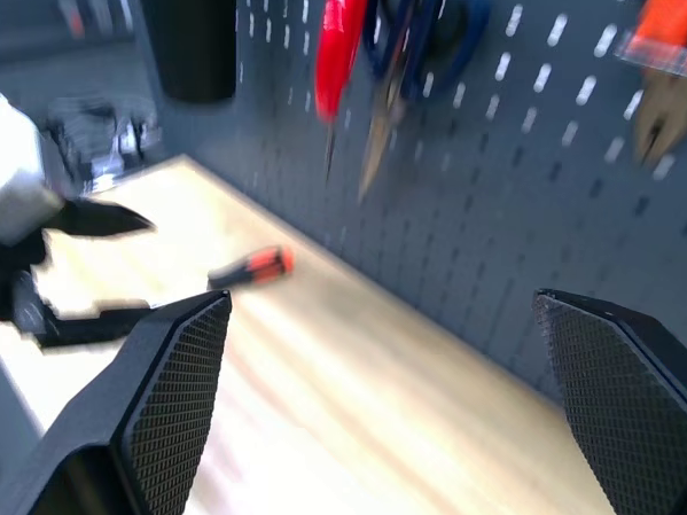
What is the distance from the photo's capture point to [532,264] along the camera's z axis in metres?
0.313

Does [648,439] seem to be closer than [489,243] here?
Yes

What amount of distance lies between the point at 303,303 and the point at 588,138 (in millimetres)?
276

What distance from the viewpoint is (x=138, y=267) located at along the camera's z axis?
1.531 feet

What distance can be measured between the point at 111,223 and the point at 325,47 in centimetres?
18.1

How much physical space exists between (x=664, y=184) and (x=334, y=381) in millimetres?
261

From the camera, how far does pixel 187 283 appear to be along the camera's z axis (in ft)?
1.479

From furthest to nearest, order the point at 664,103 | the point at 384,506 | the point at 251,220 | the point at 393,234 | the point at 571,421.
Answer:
the point at 251,220 > the point at 393,234 > the point at 384,506 > the point at 664,103 > the point at 571,421

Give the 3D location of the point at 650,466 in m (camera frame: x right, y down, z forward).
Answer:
(0.046, 0.031, 0.067)

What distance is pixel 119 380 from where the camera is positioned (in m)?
0.065

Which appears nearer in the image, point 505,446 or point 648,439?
point 648,439

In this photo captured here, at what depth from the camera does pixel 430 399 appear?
0.362 metres

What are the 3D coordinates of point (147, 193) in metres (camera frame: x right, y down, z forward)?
(-0.249, -0.082, 0.569)

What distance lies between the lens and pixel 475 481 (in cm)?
31.5

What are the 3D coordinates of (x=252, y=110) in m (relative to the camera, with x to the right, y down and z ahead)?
(-0.093, -0.151, 0.463)

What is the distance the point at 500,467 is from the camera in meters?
0.323

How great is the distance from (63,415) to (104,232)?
0.266 metres

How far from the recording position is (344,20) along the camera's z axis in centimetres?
21.1

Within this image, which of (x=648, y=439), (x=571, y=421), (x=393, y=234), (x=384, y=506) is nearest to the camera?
(x=648, y=439)

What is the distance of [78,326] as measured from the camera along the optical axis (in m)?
0.248

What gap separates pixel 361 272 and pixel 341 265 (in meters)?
0.024

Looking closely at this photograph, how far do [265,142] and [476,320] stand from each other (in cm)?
28.0

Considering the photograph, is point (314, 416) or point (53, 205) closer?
point (53, 205)
